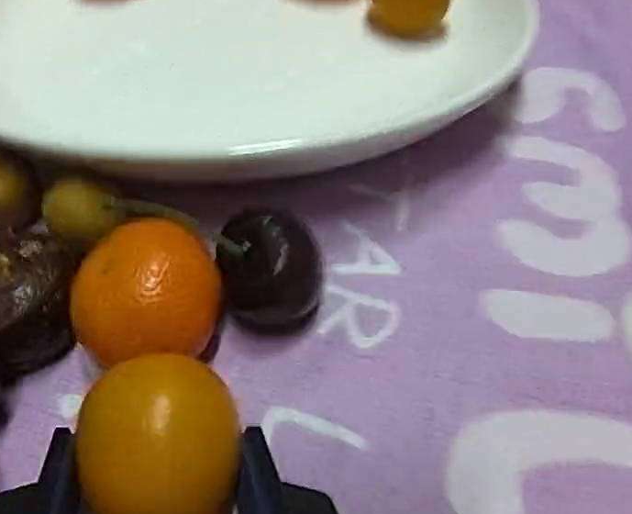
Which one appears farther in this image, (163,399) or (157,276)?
(157,276)

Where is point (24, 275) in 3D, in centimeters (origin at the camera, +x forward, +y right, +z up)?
(12.9, -7.3, -0.4)

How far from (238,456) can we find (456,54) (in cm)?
17.3

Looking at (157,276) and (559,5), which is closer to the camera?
(157,276)

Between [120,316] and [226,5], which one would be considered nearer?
[120,316]

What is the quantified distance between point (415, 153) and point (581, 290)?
0.070 m

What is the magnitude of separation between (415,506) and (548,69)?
19.1 centimetres

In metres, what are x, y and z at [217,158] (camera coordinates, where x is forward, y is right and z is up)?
(0.135, -0.023, 0.024)

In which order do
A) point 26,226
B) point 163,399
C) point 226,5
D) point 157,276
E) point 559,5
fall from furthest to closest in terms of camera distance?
point 559,5 > point 226,5 > point 26,226 > point 157,276 > point 163,399

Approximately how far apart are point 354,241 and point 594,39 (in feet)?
0.620

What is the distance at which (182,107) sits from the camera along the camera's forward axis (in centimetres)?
19.1

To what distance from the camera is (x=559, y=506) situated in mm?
120

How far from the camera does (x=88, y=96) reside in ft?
0.638

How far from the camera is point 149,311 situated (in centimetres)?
12.0

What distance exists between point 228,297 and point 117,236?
1.20 inches

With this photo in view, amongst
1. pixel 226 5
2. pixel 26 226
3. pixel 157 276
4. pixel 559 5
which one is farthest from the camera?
pixel 559 5

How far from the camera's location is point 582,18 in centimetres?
25.9

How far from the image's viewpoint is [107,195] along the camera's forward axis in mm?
149

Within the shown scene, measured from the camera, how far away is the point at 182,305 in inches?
4.82

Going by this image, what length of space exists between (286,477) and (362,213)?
0.082 meters

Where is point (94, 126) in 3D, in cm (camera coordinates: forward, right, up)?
(18.3, -7.5, 4.7)

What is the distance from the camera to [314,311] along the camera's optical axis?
0.150 metres

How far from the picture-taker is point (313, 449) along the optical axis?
0.419 feet
